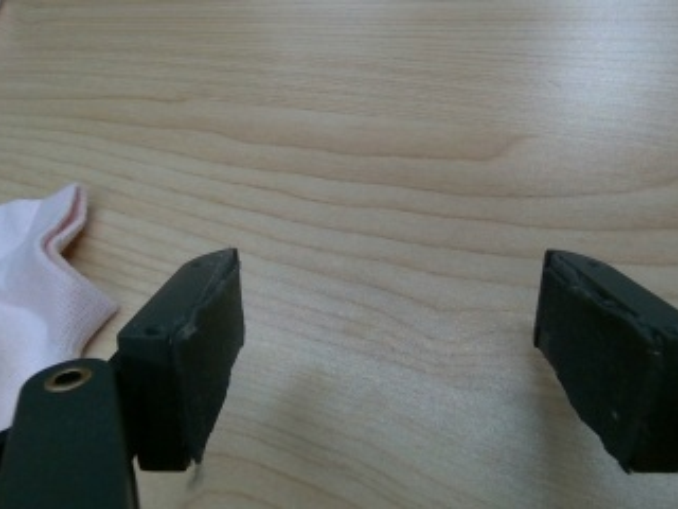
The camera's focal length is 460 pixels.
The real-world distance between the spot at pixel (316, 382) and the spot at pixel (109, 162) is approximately 12 cm.
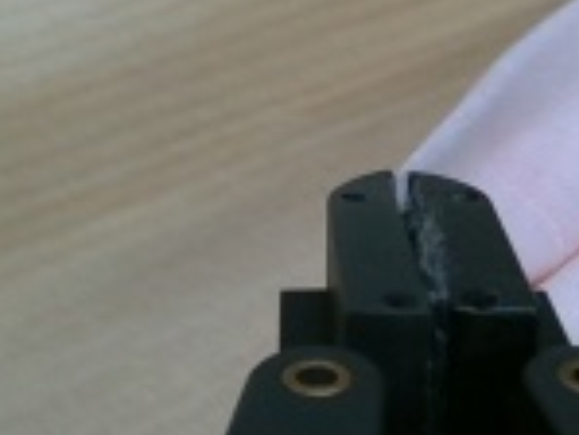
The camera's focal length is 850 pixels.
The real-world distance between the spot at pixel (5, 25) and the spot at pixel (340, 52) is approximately 6 cm.
